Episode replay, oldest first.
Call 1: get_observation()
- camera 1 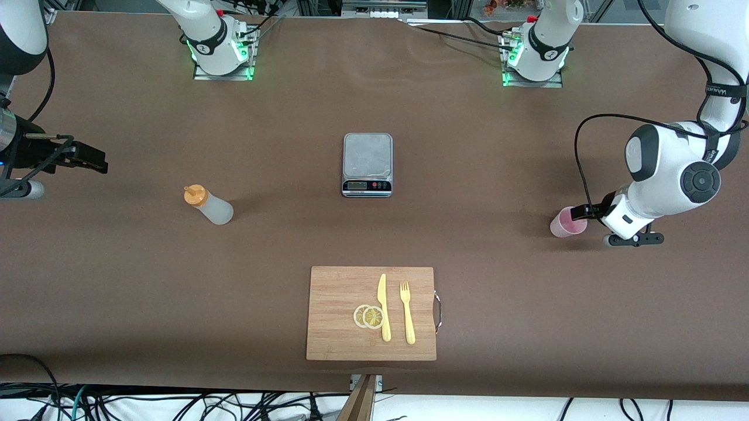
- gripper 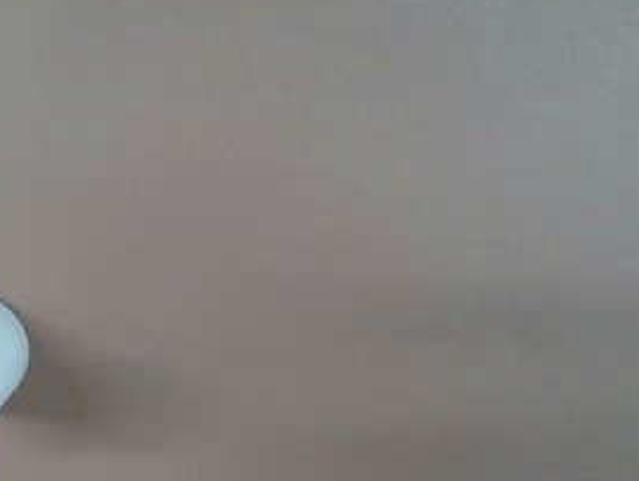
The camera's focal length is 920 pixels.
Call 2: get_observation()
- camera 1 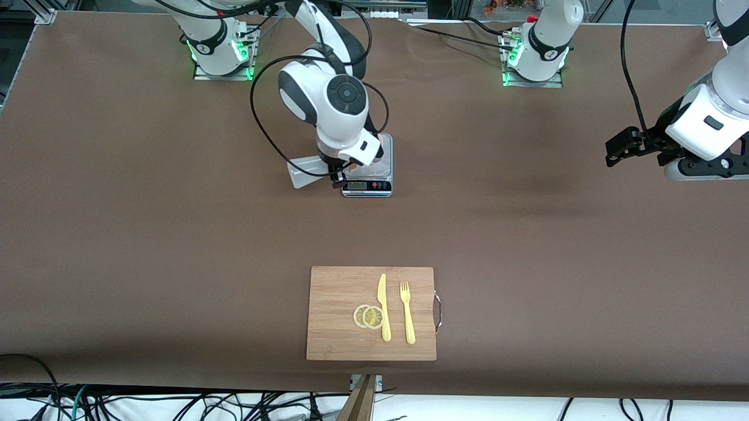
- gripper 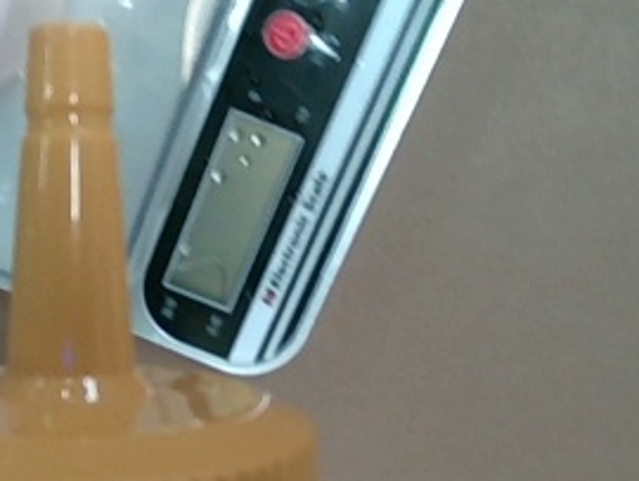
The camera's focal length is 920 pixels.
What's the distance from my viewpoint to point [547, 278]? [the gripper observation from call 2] about 29 centimeters
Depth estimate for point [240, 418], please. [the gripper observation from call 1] about 55 centimeters
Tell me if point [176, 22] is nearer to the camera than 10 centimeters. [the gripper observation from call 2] no
